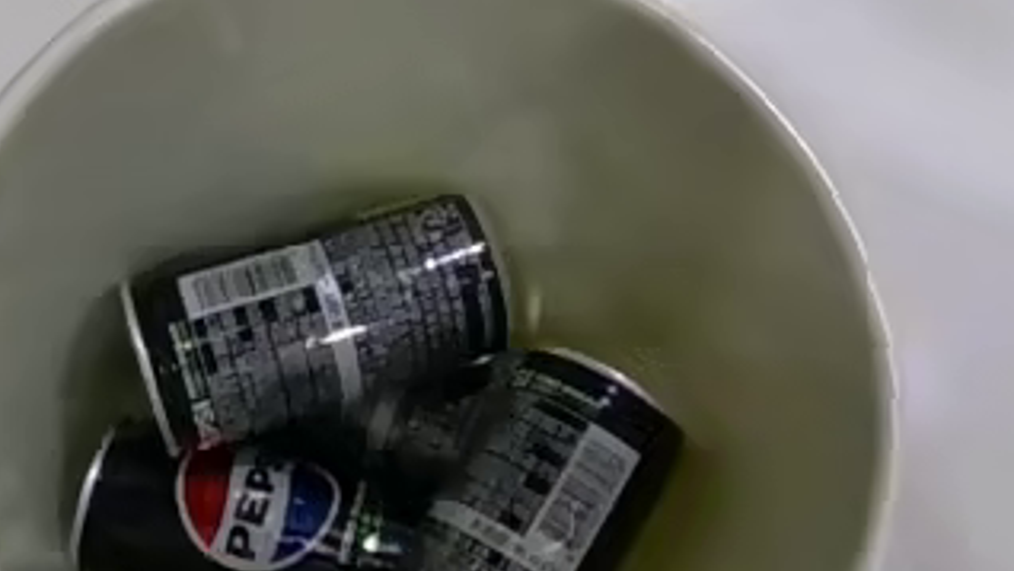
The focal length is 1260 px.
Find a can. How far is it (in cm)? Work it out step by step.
Location: (310, 307)
Opposite edges: (142, 367), (504, 278)
Span in the image = √((504 − 142)² + (367 − 278)²) = 373 px
Real span ≈ 10.6 cm
Distance from the camera = focal length × real span ÷ span in the image = 1260 × 10.6 ÷ 373 = 35.8 cm
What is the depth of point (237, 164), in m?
0.349
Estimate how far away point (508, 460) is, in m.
0.333
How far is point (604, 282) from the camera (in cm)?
37.2
